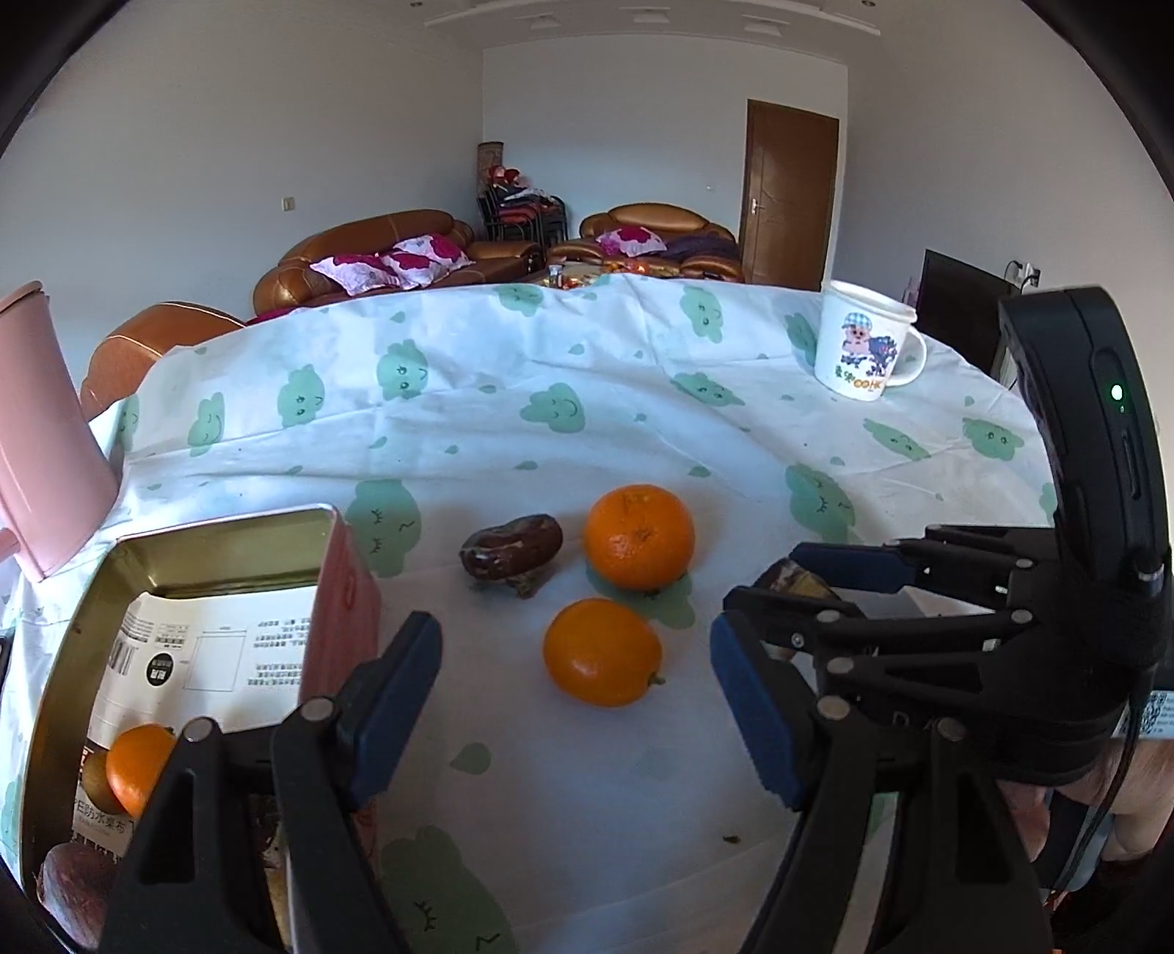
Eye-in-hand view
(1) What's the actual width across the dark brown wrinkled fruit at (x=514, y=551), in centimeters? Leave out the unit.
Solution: 2.8
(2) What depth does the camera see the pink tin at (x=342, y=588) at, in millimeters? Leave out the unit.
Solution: 138
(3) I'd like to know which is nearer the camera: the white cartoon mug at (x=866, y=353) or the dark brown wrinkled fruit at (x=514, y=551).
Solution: dark brown wrinkled fruit
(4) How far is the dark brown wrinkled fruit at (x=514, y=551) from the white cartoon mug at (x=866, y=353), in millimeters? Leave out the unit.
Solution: 355
